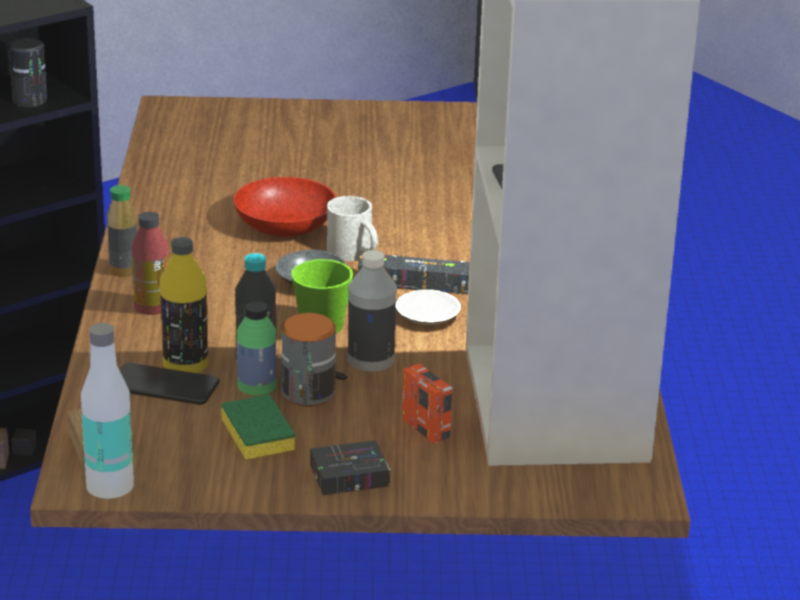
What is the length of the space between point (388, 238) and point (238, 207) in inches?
9.59

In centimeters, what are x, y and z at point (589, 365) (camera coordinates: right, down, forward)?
(24.3, 8.4, 254.6)

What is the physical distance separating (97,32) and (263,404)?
2752mm

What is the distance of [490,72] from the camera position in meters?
2.643

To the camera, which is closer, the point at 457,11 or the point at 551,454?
the point at 551,454

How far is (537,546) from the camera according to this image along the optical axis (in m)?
4.010

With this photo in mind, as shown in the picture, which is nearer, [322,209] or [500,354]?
[500,354]

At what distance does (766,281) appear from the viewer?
5025 mm

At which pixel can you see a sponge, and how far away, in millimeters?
(258, 426), 2628 millimeters

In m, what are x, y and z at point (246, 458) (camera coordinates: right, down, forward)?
(-0.201, 0.208, 2.604)

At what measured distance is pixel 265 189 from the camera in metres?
3.241

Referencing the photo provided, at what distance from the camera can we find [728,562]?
156.66 inches

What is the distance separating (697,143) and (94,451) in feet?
11.652

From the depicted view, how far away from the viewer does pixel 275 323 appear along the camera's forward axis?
2802 mm

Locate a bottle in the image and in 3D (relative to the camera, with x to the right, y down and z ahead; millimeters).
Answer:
[121, 231], at (-420, -103, 2996)

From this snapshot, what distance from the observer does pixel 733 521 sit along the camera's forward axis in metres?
4.104

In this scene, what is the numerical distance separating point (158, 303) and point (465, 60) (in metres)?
3.263

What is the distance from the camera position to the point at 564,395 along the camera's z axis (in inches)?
100.99

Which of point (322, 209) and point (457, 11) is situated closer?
point (322, 209)
